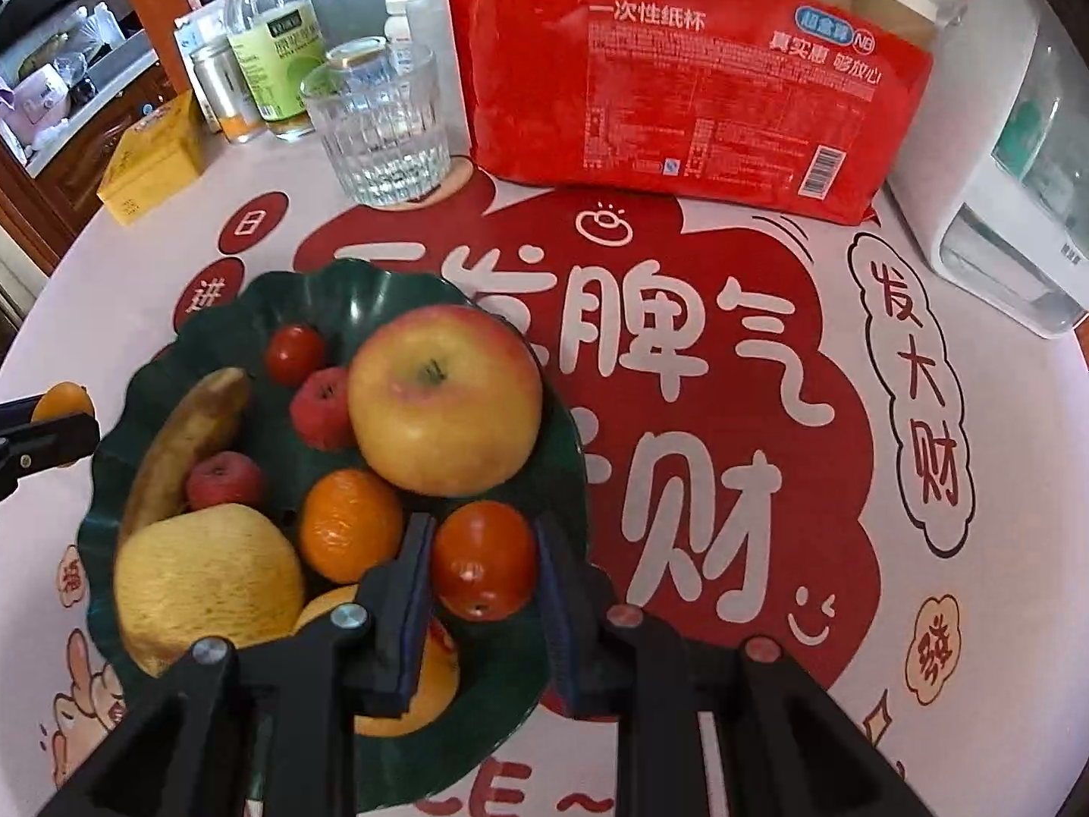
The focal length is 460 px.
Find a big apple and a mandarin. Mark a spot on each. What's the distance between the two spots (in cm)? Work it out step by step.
Big apple: at (445, 401), depth: about 13.5 cm
Mandarin: at (350, 526), depth: about 14.1 cm
Difference across the image: about 5.1 cm
Depth difference = 14.1 - 13.5 = 0.6 cm
Distance = sqrt(difference across the image^2 + depth difference^2) = sqrt(5.1^2 + 0.6^2) = 5.1 cm
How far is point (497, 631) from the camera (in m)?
0.143
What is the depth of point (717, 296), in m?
0.216
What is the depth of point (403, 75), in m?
0.203
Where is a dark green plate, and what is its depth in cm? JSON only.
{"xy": [301, 303], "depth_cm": 21.0}
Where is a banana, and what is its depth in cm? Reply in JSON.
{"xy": [178, 446], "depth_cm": 16.6}
